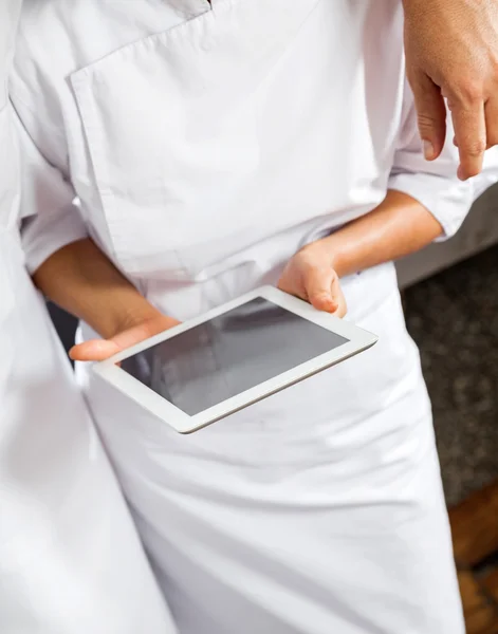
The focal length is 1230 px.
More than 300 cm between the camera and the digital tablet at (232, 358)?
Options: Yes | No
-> No
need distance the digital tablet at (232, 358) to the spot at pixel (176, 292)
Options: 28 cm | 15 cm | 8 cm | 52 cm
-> 15 cm
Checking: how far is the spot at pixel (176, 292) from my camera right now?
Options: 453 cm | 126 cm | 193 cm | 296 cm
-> 126 cm
